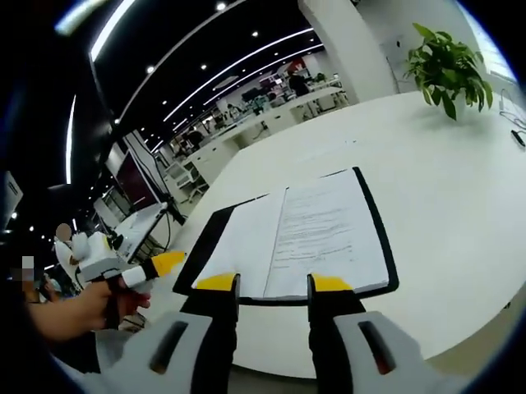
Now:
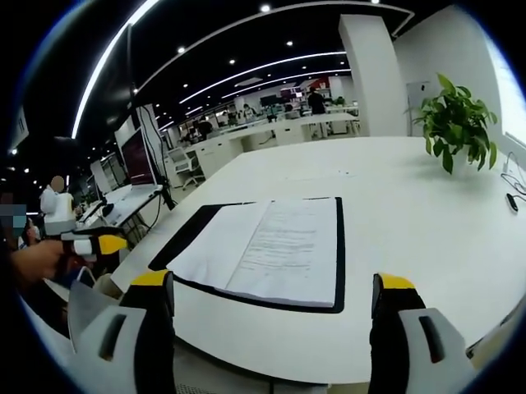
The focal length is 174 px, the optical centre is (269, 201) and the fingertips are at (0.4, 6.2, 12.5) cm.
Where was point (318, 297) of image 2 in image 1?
[371, 279]
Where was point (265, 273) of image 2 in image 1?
[303, 268]
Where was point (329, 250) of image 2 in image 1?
[366, 224]
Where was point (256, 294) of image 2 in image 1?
[299, 293]
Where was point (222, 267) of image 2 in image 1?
[253, 272]
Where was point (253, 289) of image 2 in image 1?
[295, 288]
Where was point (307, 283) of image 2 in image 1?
[354, 267]
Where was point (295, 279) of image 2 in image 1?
[339, 266]
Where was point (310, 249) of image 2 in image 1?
[345, 229]
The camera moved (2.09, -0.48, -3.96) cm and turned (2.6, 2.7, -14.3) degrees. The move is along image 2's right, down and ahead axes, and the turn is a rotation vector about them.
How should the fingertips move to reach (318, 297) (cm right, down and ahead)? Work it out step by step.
In image 1: (371, 279)
Lens distortion: too large to triangulate
Depth by eye: about 22.0 cm
Right of the camera: about 7.2 cm
Down from the camera: about 14.3 cm
Offset = (right, down, depth) - fingertips = (7.2, 14.3, 22.0) - (0.4, 6.2, 12.5) = (6.8, 8.1, 9.5) cm
Between the fingers? no
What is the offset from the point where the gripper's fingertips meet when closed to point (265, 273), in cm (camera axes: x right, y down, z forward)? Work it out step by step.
In image 1: (303, 268)
Lens distortion: too large to triangulate
Depth by eye: about 28.8 cm
Right of the camera: about -0.8 cm
Down from the camera: about 12.8 cm
Offset = (right, down, depth) - fingertips = (-0.8, 12.8, 28.8) - (0.4, 6.2, 12.5) = (-1.2, 6.6, 16.3) cm
Between the fingers? no
